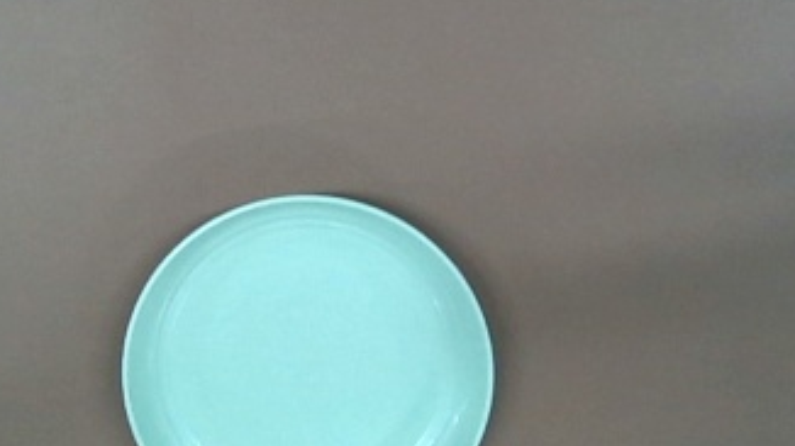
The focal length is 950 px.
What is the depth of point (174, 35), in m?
0.509
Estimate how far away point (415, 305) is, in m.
0.516
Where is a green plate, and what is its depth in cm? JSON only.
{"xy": [306, 347], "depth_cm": 52.2}
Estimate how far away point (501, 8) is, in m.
0.505
